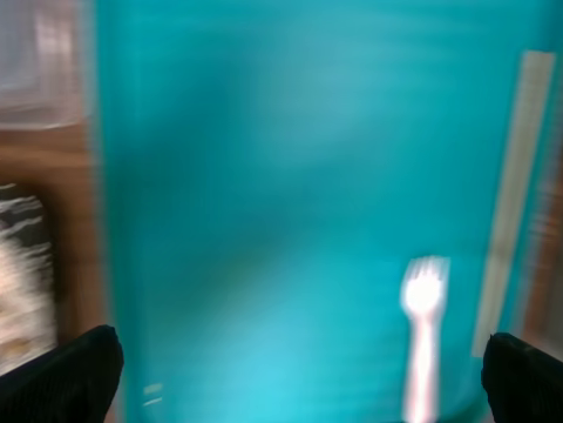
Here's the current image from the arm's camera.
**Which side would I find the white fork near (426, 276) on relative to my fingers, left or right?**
right

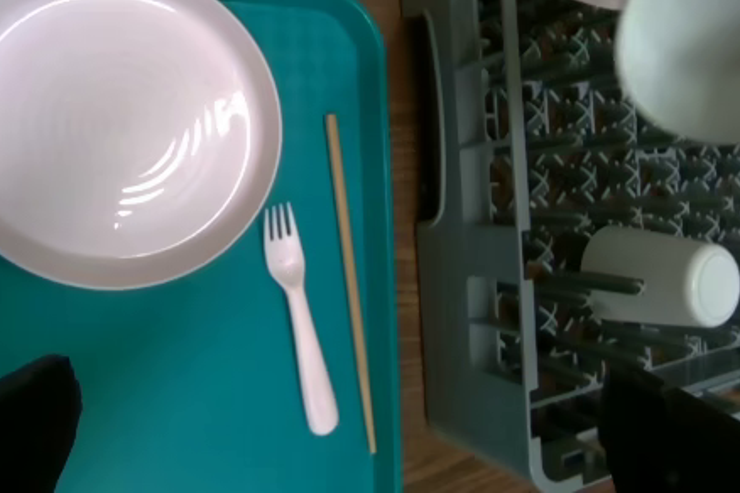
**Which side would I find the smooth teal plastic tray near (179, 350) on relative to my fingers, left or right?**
left

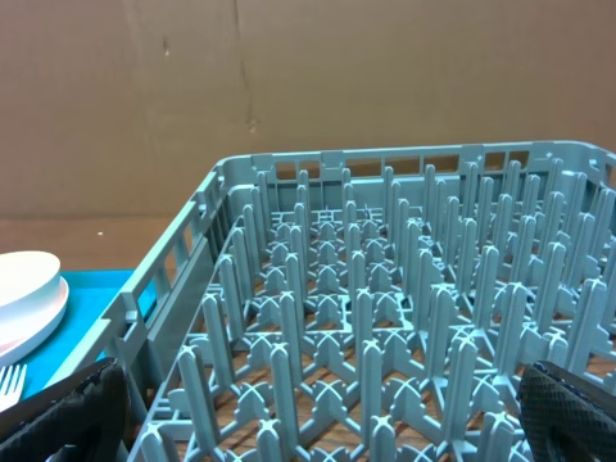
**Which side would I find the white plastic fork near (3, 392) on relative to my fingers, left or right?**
left

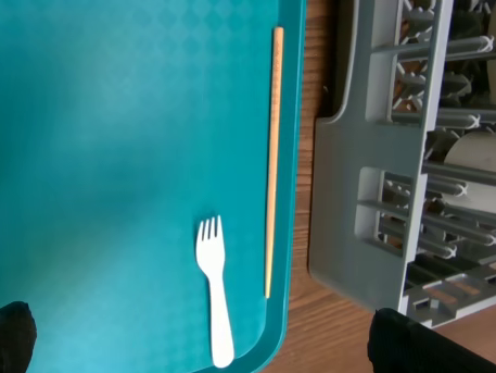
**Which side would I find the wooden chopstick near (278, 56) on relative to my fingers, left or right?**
right

